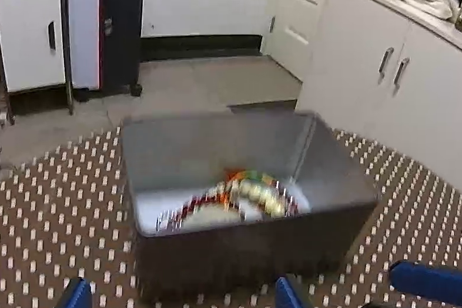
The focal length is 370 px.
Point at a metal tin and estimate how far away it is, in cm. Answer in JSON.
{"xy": [241, 233], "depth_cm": 17.2}
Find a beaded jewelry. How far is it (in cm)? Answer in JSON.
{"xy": [233, 204], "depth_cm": 25.2}
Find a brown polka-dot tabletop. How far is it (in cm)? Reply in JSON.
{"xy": [63, 239], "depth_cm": 22.9}
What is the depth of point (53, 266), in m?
0.213
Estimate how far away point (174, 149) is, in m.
0.243
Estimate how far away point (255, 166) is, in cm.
27.1
